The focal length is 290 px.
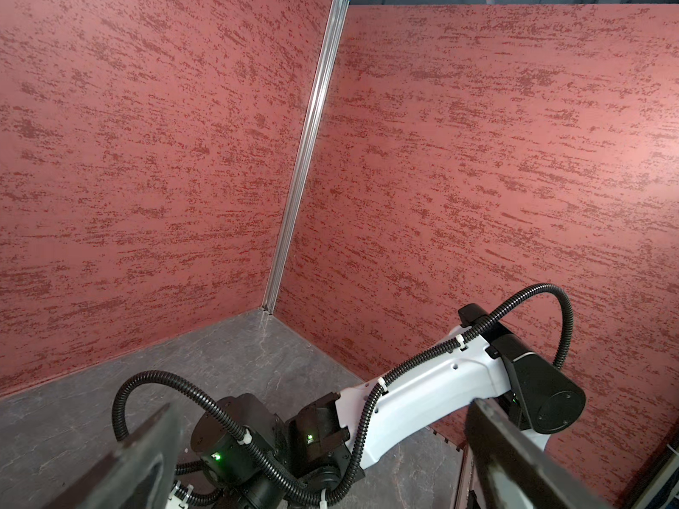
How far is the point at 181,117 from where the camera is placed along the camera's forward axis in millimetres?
566

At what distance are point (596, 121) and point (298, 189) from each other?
2.432 ft

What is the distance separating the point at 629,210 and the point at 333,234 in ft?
2.203

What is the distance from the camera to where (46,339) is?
50.9cm

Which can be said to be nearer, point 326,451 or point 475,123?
point 326,451

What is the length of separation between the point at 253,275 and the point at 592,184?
0.900m

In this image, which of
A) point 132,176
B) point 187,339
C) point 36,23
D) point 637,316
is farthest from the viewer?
point 187,339

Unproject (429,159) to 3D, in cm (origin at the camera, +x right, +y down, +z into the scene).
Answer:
(23.2, -23.1, 76.1)

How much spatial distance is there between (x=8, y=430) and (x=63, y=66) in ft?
1.770

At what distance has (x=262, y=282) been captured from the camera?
1.013 meters

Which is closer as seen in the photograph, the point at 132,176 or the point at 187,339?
the point at 132,176

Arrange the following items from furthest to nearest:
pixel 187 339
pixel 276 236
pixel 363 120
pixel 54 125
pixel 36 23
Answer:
pixel 276 236 → pixel 363 120 → pixel 187 339 → pixel 54 125 → pixel 36 23

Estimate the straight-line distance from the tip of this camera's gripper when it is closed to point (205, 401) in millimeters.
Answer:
221

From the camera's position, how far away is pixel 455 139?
72.6cm

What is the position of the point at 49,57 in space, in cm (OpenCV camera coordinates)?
(-41.3, -26.2, 38.1)

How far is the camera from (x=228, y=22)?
578mm

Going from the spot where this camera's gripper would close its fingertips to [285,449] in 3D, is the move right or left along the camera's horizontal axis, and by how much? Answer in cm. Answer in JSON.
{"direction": "left", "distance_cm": 5.5}

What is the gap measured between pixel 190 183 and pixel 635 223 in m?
0.924

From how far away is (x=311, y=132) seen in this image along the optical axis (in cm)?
90.3

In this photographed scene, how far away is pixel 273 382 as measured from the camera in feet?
2.338

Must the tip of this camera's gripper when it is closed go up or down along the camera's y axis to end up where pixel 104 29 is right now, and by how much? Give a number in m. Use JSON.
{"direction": "up", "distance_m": 0.375}

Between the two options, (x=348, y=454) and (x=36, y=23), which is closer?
(x=348, y=454)

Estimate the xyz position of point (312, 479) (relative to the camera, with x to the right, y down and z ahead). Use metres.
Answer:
(-0.028, 0.213, 0.290)

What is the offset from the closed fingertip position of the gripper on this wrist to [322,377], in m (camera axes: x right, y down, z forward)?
(-0.043, 0.266, 0.698)

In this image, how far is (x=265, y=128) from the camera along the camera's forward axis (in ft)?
2.515

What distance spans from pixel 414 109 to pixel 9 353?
0.980m

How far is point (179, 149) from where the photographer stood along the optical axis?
586 mm
